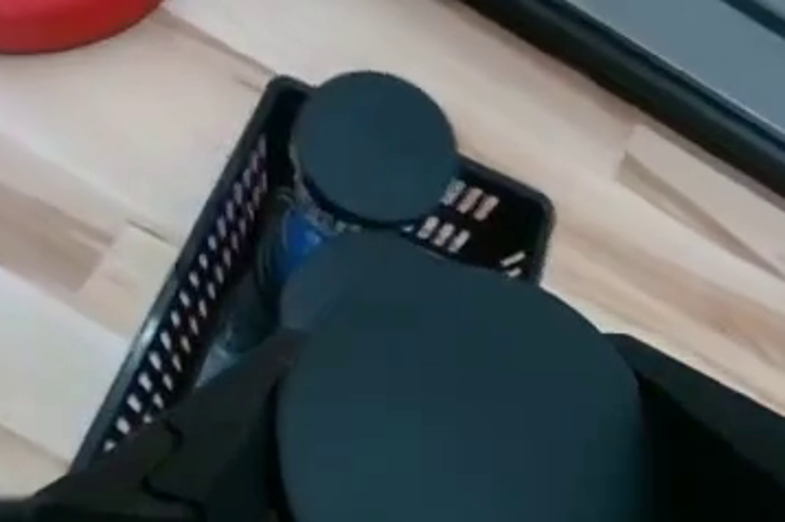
A caption banner slides in from one edge of the photo. From which edge, top or bottom, must it come to cover the black disc @ (x=373, y=148) before the black-capped jar @ (x=465, y=452)?
Top.

Would lifting the black bin @ (x=211, y=290) straight up in the picture leave it on the left side of the image?
Yes.

